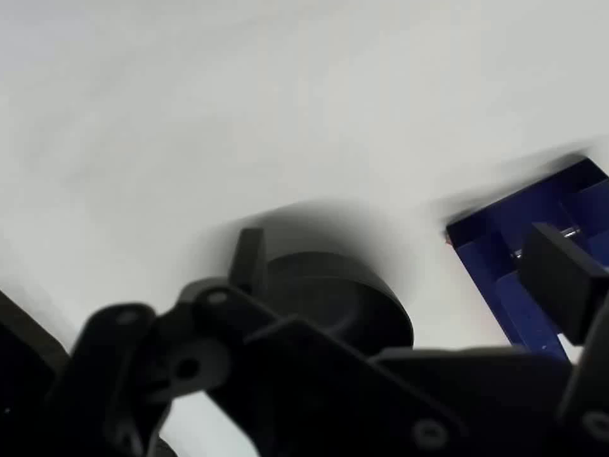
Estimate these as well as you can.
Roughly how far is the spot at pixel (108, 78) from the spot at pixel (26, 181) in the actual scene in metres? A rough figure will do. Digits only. 0.11
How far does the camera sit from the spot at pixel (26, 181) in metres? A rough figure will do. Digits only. 0.37
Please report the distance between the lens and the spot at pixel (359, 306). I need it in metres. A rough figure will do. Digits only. 0.43
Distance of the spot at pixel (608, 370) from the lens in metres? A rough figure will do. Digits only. 0.08
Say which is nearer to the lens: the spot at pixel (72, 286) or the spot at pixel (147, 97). spot at pixel (147, 97)
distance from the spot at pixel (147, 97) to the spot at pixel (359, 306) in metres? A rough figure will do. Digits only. 0.25
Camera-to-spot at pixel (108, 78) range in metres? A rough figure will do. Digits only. 0.33
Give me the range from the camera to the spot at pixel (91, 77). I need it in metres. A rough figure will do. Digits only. 0.33
